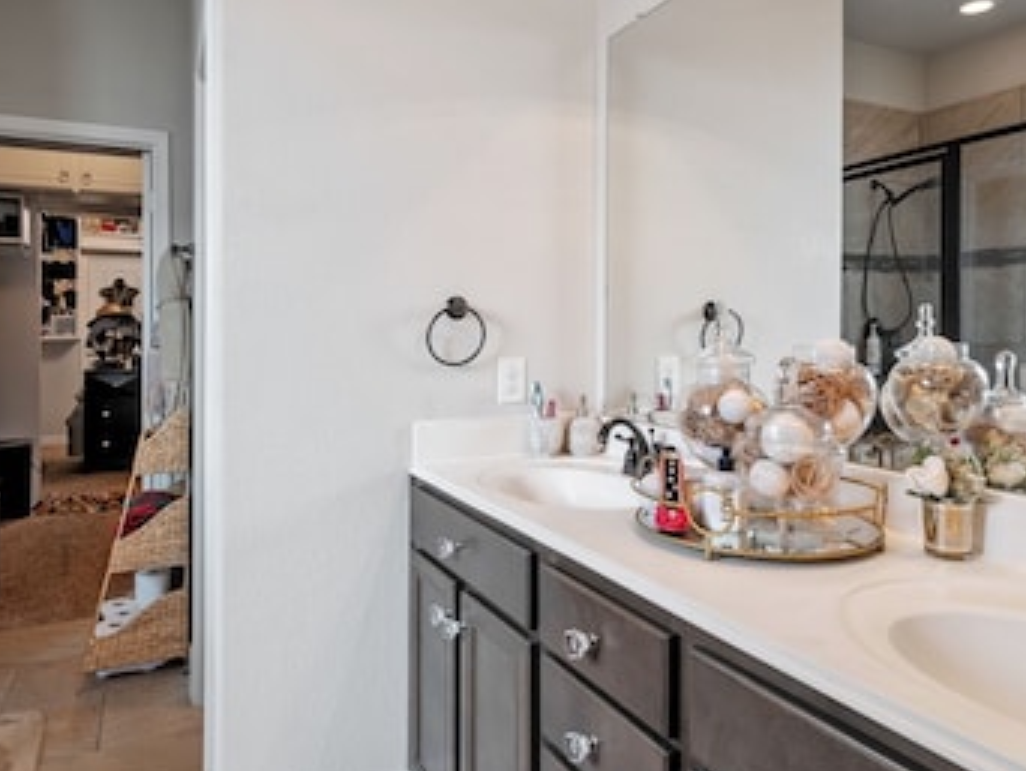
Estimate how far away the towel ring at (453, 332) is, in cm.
202.8
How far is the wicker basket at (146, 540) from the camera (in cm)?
277.7
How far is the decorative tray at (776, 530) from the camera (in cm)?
120.0
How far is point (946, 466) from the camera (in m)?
1.197
